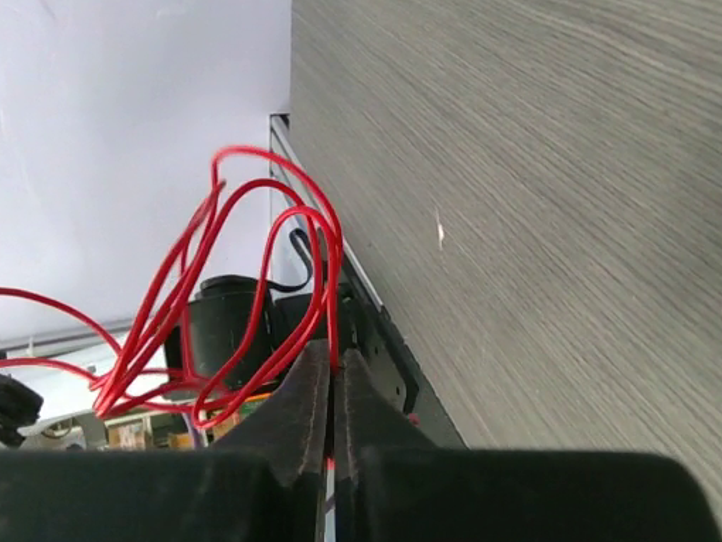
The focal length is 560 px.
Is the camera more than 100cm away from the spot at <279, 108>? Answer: No
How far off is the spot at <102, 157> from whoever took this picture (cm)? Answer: Depth: 60.7cm.
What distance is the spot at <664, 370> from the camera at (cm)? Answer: The spot at <664, 370> sits about 18.3cm away.
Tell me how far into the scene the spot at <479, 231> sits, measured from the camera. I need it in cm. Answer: 27.6cm or so.
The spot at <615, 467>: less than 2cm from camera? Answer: No
